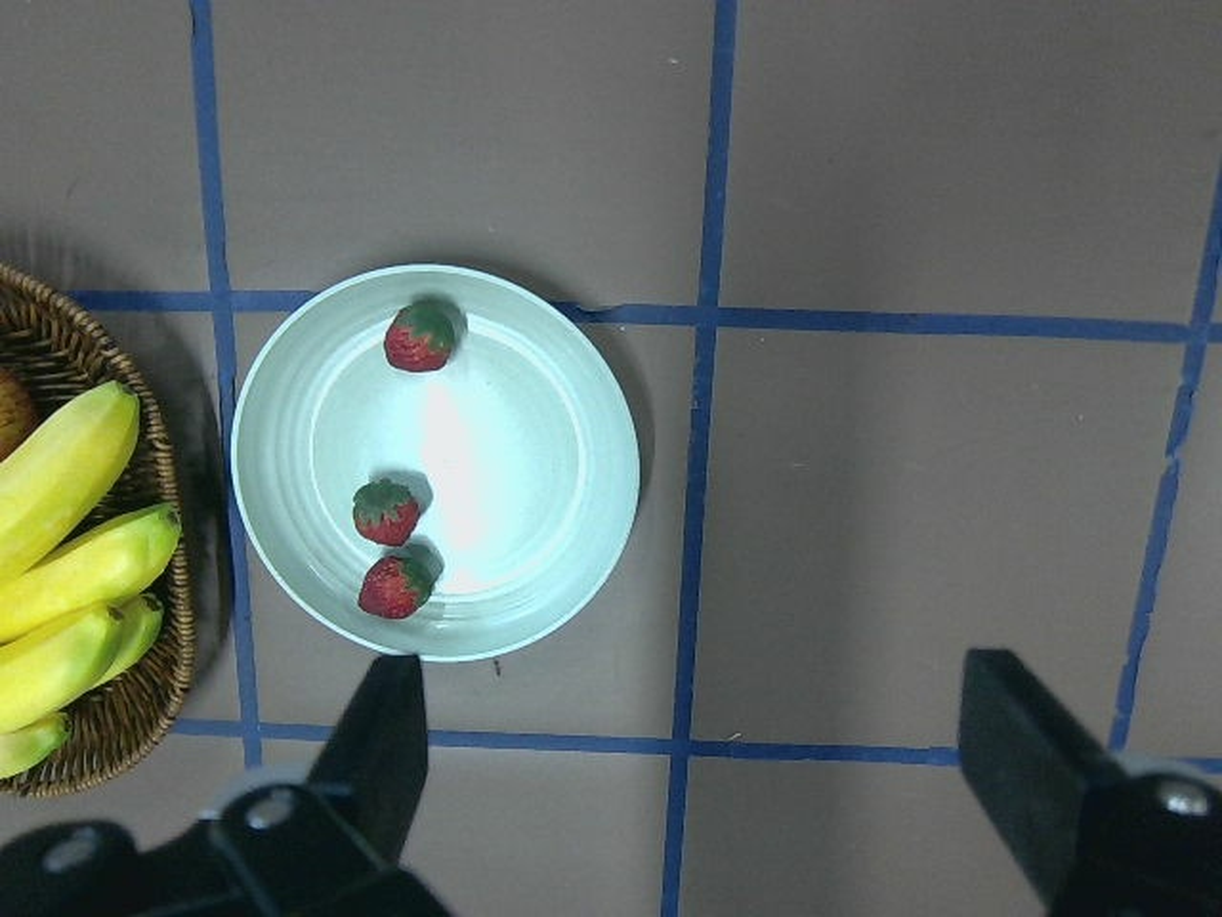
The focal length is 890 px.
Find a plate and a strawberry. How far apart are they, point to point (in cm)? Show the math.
Plate: pixel (516, 438), depth ≈ 44.4 cm
Strawberry: pixel (396, 587), depth ≈ 43.7 cm
Offset across the image ≈ 9.3 cm
Depth offset = 44.4 - 43.7 = 0.7 cm
Straight-line distance = √(offset across the image² + depth offset²) = √(9.3² + 0.7²) = 9.3 cm
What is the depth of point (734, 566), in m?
0.466
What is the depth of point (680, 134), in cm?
41.2
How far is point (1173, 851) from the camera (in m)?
0.090
